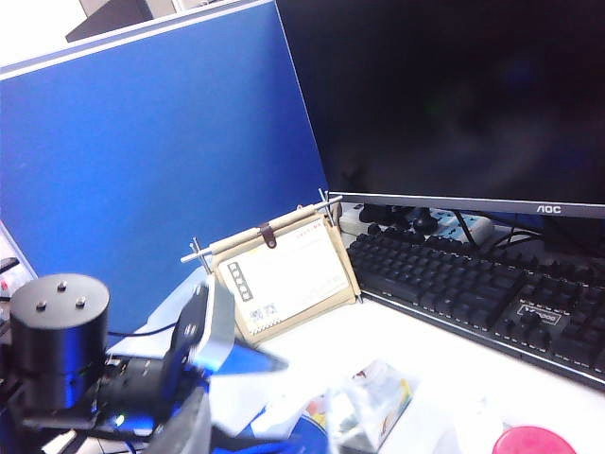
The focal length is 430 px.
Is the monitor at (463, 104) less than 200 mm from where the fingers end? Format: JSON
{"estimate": false}
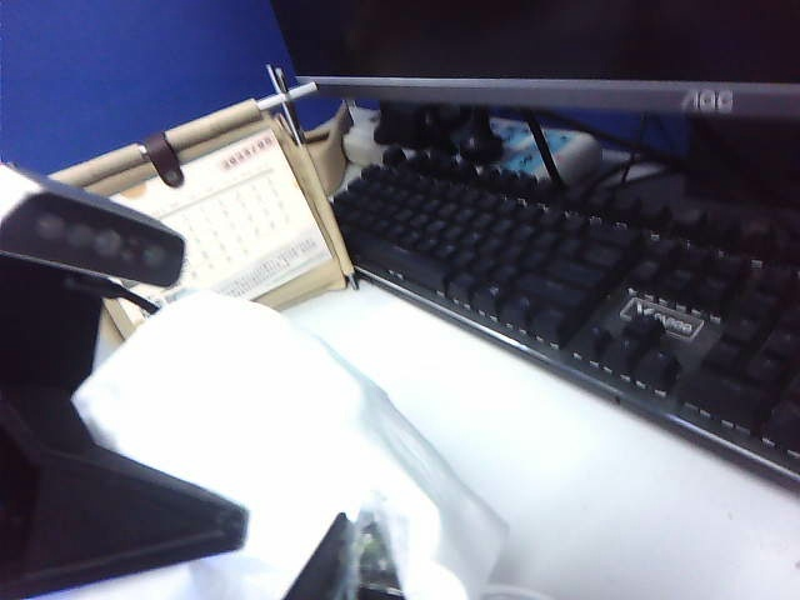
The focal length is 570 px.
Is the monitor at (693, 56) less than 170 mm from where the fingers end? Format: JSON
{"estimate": false}
